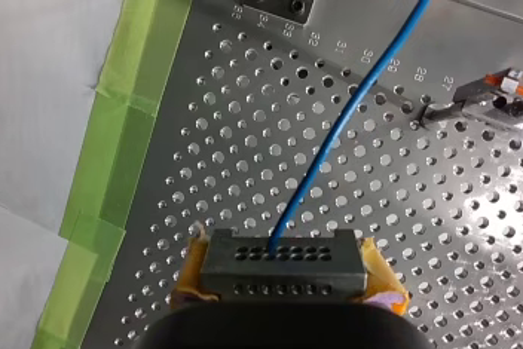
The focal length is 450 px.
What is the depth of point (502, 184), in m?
0.32
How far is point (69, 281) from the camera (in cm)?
36.6
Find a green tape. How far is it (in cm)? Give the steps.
Position in the image: (149, 30)
Opposite edges: (78, 168), (135, 185)
Apparent span = √((135 - 78)² + (185 - 168)²) = 59 px
Physical span ≈ 4.7 cm
Distance from the camera = focal length · physical span / apparent span = 450 · 4.7 / 59 = 35.8 cm
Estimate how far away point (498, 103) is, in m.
0.20
